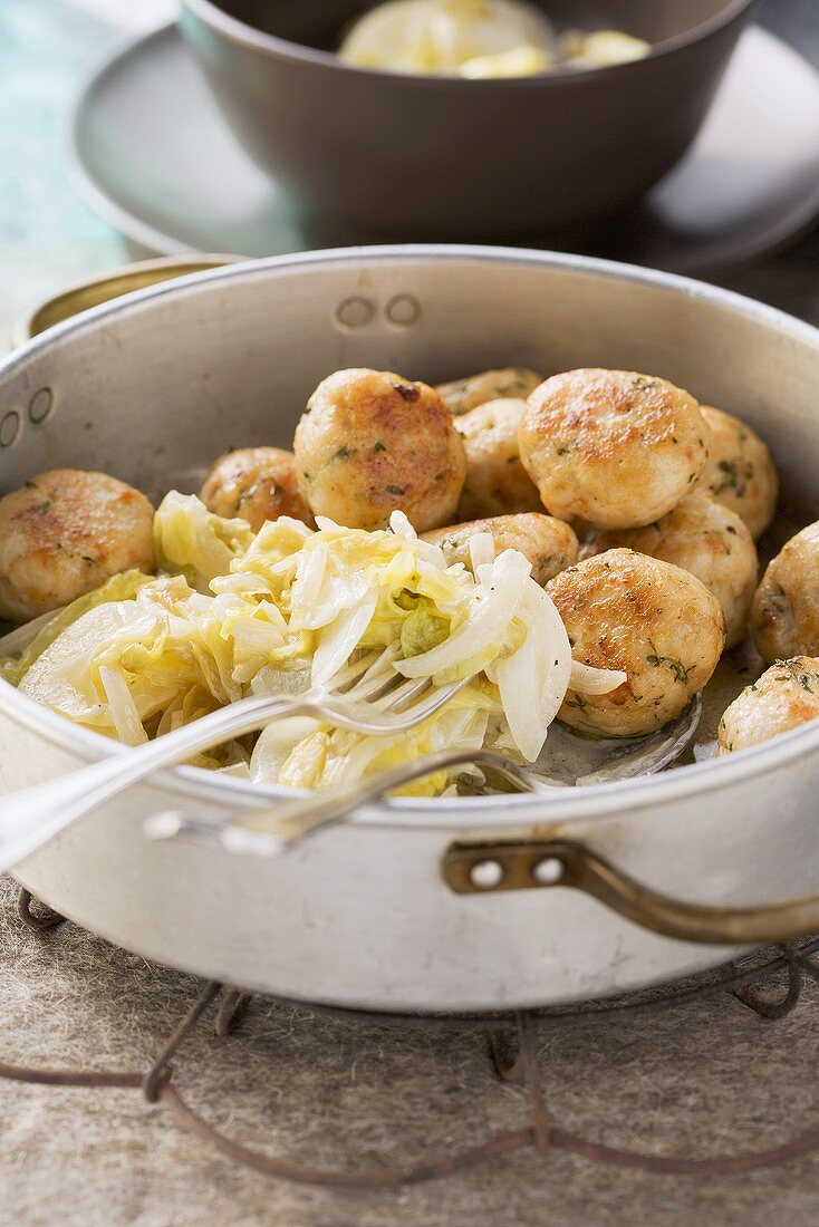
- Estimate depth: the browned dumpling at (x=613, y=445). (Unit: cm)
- Estimated at 57.7 centimeters.
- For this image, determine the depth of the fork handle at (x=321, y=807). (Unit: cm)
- Maybe 45.0 centimeters.
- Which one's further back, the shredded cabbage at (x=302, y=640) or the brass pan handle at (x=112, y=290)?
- It would be the brass pan handle.
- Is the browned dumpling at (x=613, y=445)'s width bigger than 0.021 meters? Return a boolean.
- true
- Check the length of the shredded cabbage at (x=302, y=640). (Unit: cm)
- 15.2 centimeters, roughly.
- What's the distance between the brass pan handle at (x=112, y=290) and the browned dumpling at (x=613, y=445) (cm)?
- approx 23.4 centimeters
